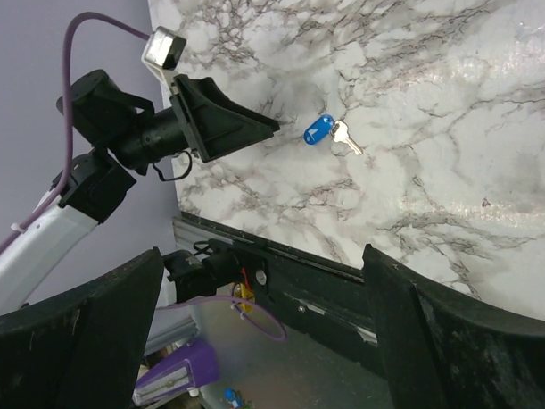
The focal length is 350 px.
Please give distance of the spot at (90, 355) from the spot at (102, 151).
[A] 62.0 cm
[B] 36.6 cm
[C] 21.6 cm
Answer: [B]
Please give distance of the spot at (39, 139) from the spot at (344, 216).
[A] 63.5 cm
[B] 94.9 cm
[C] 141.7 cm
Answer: [A]
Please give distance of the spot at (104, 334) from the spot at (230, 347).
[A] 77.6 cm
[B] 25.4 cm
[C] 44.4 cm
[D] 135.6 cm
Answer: [A]
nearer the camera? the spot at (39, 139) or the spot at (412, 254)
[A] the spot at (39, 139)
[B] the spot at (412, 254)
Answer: [B]
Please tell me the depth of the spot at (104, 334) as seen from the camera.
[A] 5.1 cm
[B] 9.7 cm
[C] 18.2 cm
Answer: [B]
